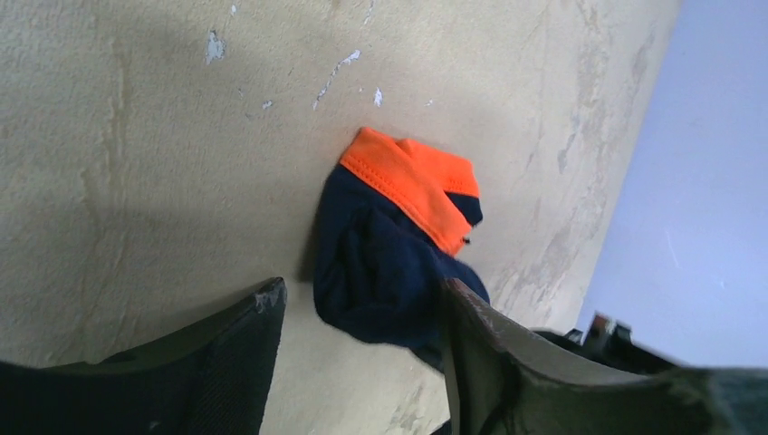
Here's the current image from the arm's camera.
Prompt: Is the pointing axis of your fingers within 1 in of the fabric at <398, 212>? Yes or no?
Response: yes

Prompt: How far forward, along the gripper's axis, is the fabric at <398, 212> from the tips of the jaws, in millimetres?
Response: Looks like 31 mm.

